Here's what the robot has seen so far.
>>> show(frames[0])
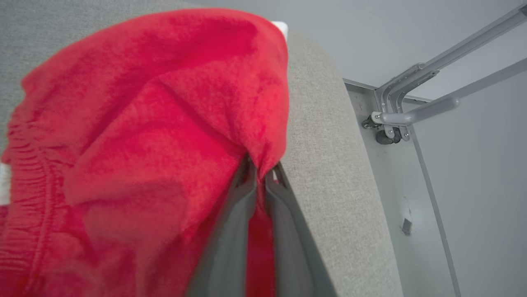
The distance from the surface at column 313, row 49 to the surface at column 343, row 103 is 7.6 centimeters.
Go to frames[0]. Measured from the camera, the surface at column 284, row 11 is 48.6 centimeters away.
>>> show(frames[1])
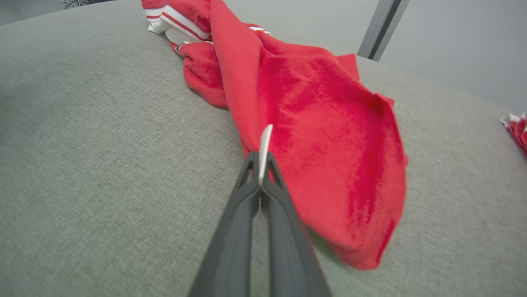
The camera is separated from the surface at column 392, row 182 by 11.4 centimeters.
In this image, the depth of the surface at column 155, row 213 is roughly 11.9 centimeters.
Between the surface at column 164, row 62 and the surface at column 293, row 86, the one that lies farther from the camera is the surface at column 164, row 62.
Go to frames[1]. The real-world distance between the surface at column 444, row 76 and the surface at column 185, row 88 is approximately 64.8 centimeters.
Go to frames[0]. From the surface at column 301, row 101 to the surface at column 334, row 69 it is 8.6 centimeters.
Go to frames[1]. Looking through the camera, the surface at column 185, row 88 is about 19.6 centimeters away.
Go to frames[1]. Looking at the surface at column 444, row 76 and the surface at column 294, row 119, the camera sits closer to the surface at column 294, row 119.
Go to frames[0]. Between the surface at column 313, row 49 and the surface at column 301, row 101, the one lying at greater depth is the surface at column 313, row 49.
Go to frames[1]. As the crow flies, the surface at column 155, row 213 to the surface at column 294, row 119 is 10.7 centimeters.
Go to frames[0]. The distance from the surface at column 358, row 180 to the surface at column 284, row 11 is 46.7 centimeters.
